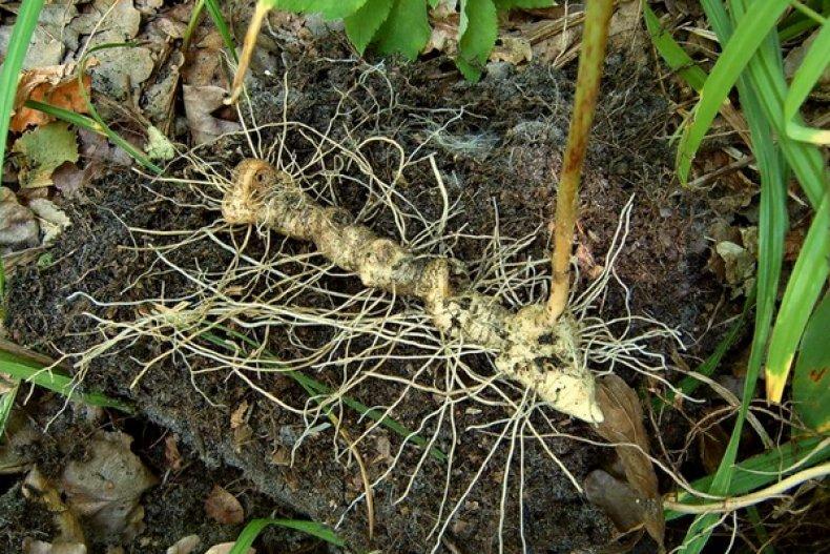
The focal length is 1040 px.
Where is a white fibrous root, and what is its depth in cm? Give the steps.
Pixel: (423, 282)
Opposite edges: (234, 175), (600, 411)
Size in pixels = √((600 - 234)² + (411 - 175)²) = 435 px
Actual size ≈ 12.3 cm
Distance from the camera = focal length × actual size / size in pixels = 1040 × 12.3 / 435 = 29.4 cm
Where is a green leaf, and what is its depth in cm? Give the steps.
Pixel: (44, 152)
Opposite edges: (20, 183), (68, 124)
Size in pixels = √((68 - 20)² + (183 - 124)²) = 76 px
Actual size ≈ 2.4 cm
Distance from the camera = focal length × actual size / size in pixels = 1040 × 2.4 / 76 = 32.8 cm
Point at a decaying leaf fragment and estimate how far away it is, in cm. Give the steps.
Pixel: (629, 454)
Opposite edges: (610, 374), (661, 547)
Size in pixels = √((661 - 610)² + (547 - 374)²) = 180 px
Actual size ≈ 4.9 cm
Distance from the camera = focal length × actual size / size in pixels = 1040 × 4.9 / 180 = 28.3 cm
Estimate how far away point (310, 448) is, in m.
0.299
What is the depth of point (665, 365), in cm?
29.5
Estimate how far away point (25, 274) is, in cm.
31.3
